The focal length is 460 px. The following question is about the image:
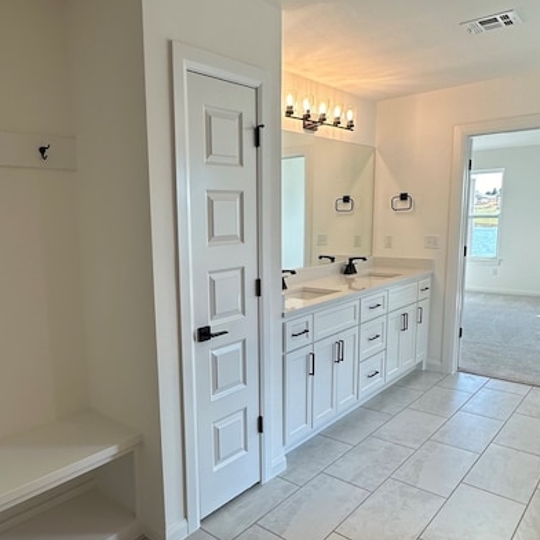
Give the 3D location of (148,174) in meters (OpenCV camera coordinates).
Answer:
(-0.48, -0.37, 1.76)

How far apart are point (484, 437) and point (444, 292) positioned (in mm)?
1454

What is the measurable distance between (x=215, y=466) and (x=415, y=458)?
1.30 metres

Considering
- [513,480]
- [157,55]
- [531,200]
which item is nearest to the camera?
[157,55]

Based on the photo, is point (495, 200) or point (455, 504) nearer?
point (455, 504)

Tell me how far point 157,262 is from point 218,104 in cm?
78

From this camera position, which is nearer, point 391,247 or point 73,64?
point 73,64

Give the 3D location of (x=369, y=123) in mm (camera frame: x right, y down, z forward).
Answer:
(876, -1332, 4438)

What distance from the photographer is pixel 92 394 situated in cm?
220

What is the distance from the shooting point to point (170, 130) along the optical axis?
6.01 feet

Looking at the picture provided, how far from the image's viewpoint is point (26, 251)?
1.95 meters

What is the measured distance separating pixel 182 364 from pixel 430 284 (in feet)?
9.84

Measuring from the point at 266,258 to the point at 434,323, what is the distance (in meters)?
2.56

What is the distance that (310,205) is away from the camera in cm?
368

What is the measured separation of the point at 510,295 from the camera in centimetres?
863

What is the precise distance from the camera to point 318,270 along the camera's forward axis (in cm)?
385

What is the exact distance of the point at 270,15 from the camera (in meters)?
2.33

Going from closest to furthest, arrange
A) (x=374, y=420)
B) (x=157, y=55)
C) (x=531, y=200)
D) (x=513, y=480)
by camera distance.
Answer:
1. (x=157, y=55)
2. (x=513, y=480)
3. (x=374, y=420)
4. (x=531, y=200)

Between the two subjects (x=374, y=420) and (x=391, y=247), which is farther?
(x=391, y=247)

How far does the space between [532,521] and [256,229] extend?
6.19ft

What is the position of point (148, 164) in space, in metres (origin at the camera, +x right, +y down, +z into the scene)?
(-0.48, -0.41, 1.76)

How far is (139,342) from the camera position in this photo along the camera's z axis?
190 centimetres

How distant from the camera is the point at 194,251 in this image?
1.99 meters
